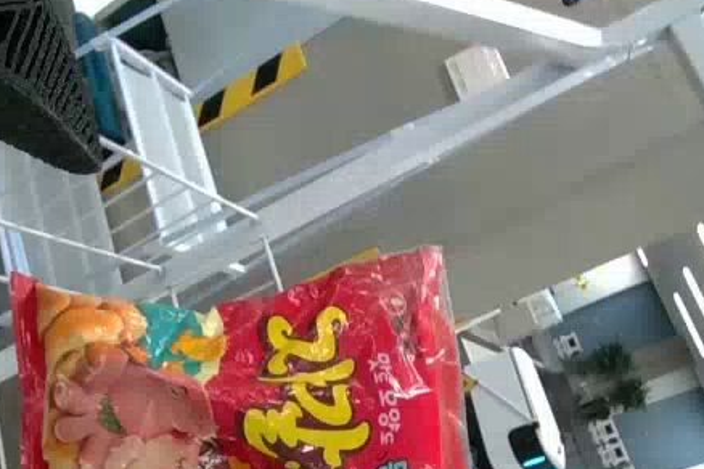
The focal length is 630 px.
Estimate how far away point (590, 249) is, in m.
1.780
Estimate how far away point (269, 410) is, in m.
0.269
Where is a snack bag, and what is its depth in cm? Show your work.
Location: (290, 423)
Edge pixels: (23, 456), (463, 427)
Size in the image = sqrt((463 - 23)**2 + (456 - 427)**2) = 441 px
Real size ~ 20.5 cm
Distance = focal length * real size / size in the image = 630 * 20.5 / 441 = 29.3 cm
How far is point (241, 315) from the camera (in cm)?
31.7
